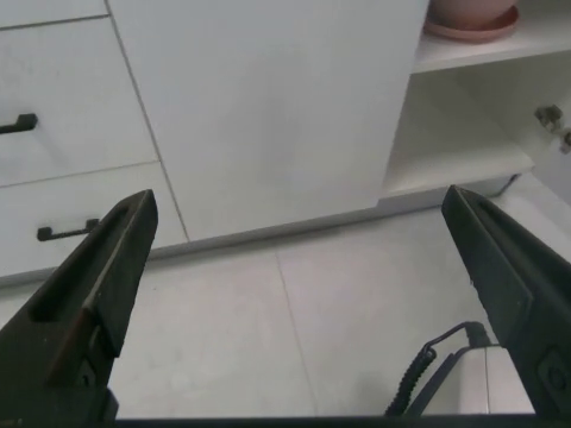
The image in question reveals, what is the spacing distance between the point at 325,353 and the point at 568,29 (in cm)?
69.3

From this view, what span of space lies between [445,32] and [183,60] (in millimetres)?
422

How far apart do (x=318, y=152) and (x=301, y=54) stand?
18.3 cm

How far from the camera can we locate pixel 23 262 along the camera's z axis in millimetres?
687

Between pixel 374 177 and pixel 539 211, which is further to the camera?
pixel 539 211

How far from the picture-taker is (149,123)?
1.753 feet

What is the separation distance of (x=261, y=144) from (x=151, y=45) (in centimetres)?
21.7

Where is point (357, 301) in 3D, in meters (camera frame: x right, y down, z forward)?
(0.144, 0.177, 0.787)

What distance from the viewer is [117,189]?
60.9 cm

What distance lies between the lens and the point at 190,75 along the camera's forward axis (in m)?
0.50

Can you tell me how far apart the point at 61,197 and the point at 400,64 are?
1.812ft

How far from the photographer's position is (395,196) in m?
0.88

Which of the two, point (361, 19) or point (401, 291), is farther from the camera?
point (401, 291)

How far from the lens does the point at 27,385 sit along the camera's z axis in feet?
0.20

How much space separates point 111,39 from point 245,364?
55.7 centimetres

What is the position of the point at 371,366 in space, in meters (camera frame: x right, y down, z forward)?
(0.155, 0.278, 0.703)

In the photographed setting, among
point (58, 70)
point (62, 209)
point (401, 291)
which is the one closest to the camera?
point (58, 70)

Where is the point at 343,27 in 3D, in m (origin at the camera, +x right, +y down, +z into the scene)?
(0.073, -0.239, 0.501)

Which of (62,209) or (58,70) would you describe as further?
(62,209)

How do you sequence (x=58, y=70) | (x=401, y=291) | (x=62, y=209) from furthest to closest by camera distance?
(x=401, y=291) → (x=62, y=209) → (x=58, y=70)

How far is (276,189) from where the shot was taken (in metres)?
0.70

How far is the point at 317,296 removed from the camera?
79.1 cm

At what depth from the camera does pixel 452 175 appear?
830 mm
